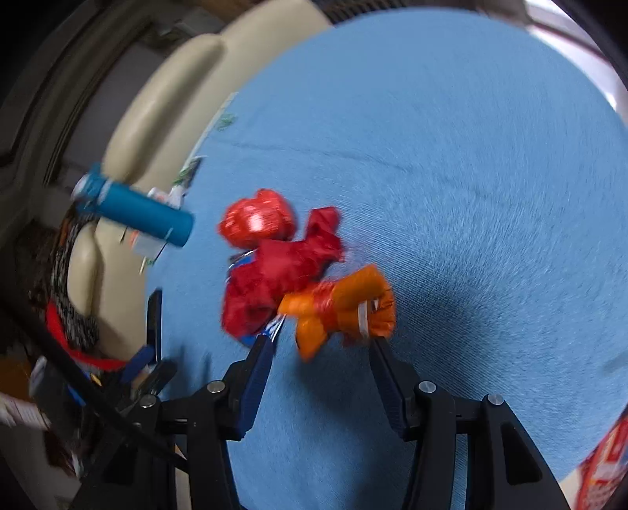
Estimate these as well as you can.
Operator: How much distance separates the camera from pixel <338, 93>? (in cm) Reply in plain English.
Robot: Seen from the camera, pixel <338, 93> lies at a depth of 22.6 centimeters.
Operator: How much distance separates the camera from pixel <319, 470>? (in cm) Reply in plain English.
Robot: Seen from the camera, pixel <319, 470> lies at a depth of 13.4 centimeters.
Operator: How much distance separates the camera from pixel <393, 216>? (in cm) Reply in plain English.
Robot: Seen from the camera, pixel <393, 216> lies at a depth of 15.3 centimeters.
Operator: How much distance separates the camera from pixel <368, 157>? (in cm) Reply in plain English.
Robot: Seen from the camera, pixel <368, 157> lies at a depth of 17.8 centimeters.
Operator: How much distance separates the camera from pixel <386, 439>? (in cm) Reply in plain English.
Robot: Seen from the camera, pixel <386, 439> lies at a depth of 11.7 centimeters.
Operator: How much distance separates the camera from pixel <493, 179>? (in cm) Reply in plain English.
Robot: Seen from the camera, pixel <493, 179> lies at a depth of 11.4 centimeters.
